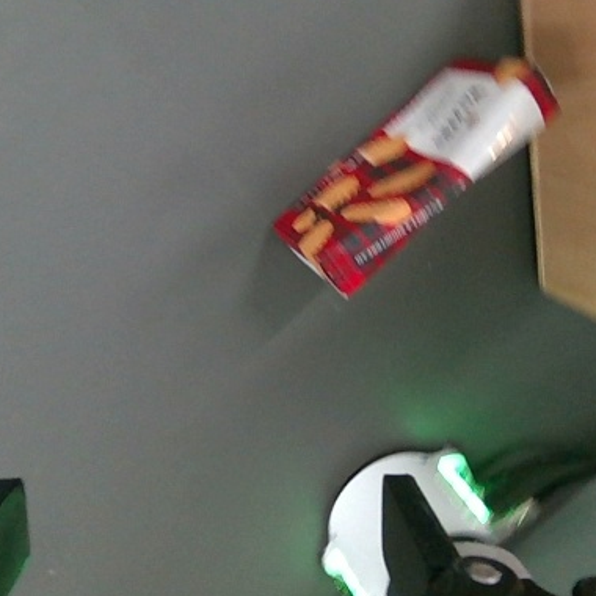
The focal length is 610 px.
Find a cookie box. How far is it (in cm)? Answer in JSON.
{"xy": [414, 184], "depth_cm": 43.8}
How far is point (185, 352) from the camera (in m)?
0.537
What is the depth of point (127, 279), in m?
0.501
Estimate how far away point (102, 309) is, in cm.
50.5
